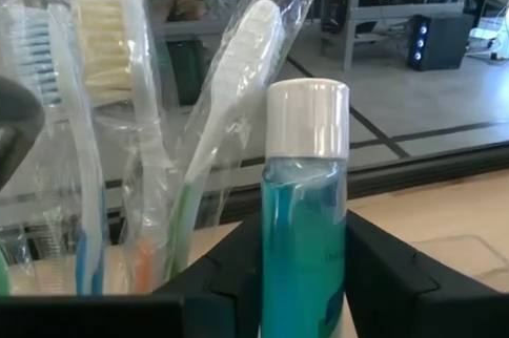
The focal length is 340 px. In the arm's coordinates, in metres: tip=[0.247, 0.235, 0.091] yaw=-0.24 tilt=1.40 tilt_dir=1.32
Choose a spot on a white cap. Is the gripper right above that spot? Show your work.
White cap: pixel (307, 121)
Where the gripper would land: (303, 224)
Error right in the image ≈ -0.003 m
Error up in the image ≈ -0.010 m, after correcting for the viewing angle (in raw pixels, the point is above the landing spot)
Image right, in the arm's axes = (cos(yaw), sin(yaw)) = (cos(-0.24), sin(-0.24)) = (0.971, -0.238)
Image up, in the arm's axes = (-sin(yaw), cos(yaw)) = (0.238, 0.971)
Move = error right · image right + error up · image up = -0.003 · (0.971, -0.238) + (-0.010) · (0.238, 0.971) = (-0.005, -0.009) m
New position = tip + move = (0.247, 0.235) + (-0.005, -0.009) = (0.242, 0.226) m
Distance to move = √((-0.005)² + (-0.009)²) = 0.010 m
Lined up (within 0.02 m)? 0.010 < 0.02, so yes
